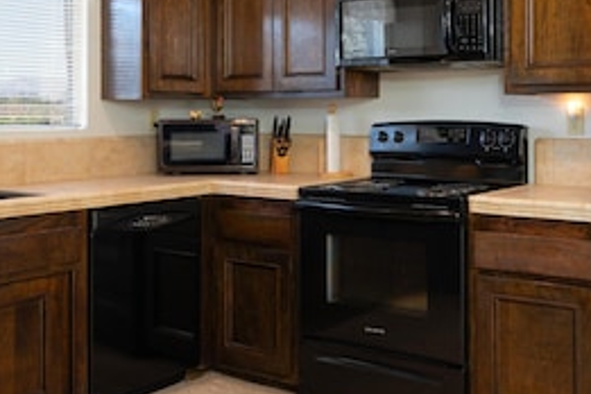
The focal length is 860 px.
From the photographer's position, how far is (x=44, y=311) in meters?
3.19

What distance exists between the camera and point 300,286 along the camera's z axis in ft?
11.6

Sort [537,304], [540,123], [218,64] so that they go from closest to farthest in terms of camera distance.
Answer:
[537,304], [540,123], [218,64]

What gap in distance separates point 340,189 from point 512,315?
2.70ft

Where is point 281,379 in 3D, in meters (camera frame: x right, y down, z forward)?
(-0.06, 0.76, 3.67)

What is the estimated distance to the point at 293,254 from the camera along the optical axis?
3582 mm

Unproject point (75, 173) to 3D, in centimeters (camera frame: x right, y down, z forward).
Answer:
(-100, -11, 395)

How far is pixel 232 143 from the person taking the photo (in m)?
4.06

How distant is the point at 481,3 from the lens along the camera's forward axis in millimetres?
3268

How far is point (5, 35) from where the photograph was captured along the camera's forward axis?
372 cm

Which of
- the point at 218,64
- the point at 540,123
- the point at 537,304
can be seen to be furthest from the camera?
the point at 218,64

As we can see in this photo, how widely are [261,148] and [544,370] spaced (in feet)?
6.62

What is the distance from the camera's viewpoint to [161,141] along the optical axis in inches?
160

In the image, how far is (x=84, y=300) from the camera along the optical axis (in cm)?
331

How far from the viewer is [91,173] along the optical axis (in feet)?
13.2

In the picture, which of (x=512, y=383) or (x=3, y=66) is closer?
(x=512, y=383)

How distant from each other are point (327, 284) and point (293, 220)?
0.31 meters

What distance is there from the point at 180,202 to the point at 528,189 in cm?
145

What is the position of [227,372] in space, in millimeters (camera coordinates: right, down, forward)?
(-299, 772, 3891)

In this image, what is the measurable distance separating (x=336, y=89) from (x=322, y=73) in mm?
97

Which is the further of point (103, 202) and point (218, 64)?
point (218, 64)

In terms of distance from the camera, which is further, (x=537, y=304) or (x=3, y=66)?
(x=3, y=66)

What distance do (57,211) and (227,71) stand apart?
1293mm
